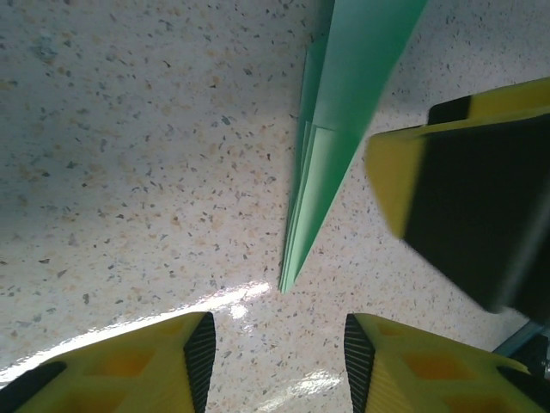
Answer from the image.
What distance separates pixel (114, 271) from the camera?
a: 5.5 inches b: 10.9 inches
a
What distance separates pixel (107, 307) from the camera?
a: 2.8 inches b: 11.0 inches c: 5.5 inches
c
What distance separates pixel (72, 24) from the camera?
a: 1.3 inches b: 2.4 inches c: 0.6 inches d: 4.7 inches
d
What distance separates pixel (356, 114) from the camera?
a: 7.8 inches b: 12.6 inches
a
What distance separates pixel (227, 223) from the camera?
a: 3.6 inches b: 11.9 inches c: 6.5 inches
c
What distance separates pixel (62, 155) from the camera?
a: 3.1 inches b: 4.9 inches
b
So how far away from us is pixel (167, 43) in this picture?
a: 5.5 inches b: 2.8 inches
a
